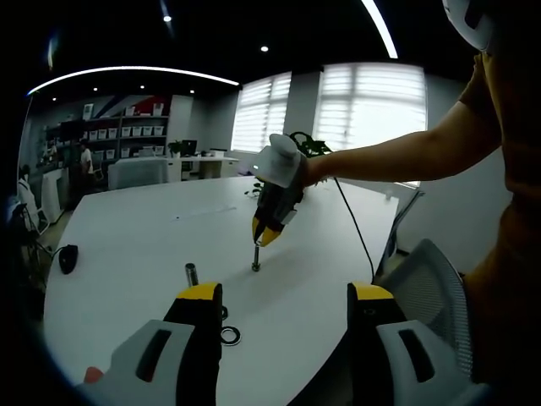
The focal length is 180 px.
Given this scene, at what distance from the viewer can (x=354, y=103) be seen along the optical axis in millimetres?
2202

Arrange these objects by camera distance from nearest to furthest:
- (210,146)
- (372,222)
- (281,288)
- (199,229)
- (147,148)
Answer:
(281,288) < (199,229) < (372,222) < (147,148) < (210,146)

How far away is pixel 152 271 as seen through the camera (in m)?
0.286

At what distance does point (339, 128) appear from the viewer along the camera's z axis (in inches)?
96.59

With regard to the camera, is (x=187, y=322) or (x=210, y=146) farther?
(x=210, y=146)

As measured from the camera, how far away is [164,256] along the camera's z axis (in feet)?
1.130

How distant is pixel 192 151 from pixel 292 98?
7.119ft

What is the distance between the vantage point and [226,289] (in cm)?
29.9

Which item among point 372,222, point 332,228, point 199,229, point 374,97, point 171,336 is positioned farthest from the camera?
point 374,97

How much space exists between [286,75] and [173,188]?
341.7 centimetres

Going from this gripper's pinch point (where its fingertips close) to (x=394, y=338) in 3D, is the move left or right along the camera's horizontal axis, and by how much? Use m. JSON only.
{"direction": "right", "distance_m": 0.043}

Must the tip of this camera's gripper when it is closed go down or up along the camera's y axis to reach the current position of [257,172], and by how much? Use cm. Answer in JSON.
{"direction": "up", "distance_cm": 11.1}

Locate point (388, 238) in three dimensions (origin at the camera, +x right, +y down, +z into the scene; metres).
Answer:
(0.441, 0.125, 0.624)

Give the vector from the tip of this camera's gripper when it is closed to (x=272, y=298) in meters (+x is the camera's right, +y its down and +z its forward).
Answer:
(-0.016, 0.107, 0.181)

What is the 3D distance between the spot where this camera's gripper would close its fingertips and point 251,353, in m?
0.162

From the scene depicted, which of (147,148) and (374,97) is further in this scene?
(147,148)

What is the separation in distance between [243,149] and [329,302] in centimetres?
416.8

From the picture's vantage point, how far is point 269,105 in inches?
133.16

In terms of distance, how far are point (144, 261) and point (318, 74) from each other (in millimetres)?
3381

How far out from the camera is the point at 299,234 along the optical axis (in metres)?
0.571

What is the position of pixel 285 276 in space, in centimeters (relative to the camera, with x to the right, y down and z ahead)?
(1.2, 14.8, 36.4)

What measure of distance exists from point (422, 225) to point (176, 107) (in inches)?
235.26

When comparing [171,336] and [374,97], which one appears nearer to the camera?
[171,336]

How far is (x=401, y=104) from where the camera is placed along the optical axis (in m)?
1.728

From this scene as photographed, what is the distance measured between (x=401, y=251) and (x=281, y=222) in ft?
7.768

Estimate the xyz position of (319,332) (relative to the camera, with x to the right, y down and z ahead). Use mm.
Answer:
(64, 200, 229)

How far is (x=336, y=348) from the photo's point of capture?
19.8 cm
